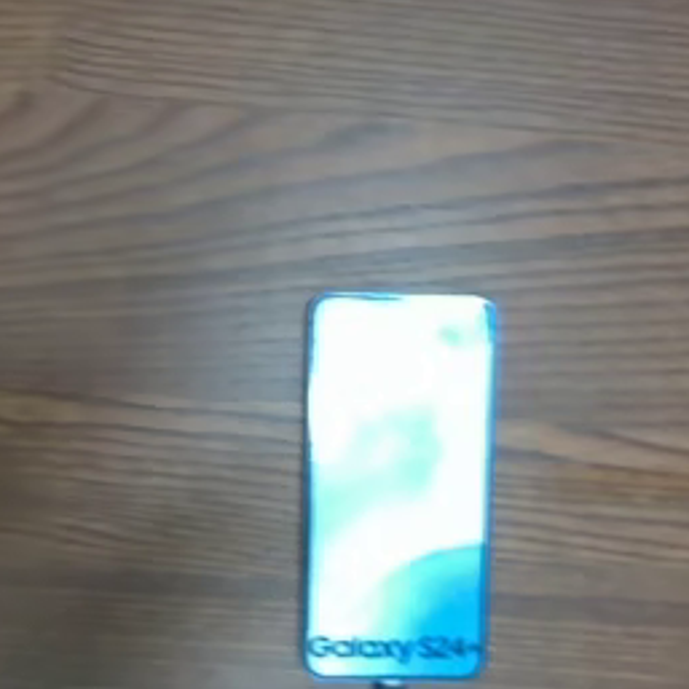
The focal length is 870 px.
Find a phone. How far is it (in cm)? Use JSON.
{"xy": [403, 347], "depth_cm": 35.4}
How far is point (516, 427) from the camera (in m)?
0.366
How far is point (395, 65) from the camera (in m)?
0.358
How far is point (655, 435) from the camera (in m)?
0.369
